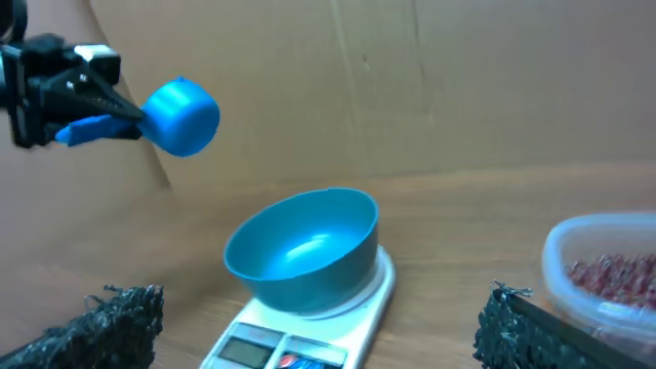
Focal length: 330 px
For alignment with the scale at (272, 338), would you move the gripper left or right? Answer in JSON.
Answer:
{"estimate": "left"}
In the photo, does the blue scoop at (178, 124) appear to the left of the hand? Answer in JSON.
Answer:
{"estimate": true}
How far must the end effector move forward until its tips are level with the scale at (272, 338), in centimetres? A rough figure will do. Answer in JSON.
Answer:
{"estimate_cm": 16}
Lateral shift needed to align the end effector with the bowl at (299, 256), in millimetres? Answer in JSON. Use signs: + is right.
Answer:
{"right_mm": -34}
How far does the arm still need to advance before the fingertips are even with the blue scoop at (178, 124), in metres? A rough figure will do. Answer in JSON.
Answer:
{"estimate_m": 0.28}
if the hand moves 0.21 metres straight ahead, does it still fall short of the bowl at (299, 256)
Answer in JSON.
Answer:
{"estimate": true}
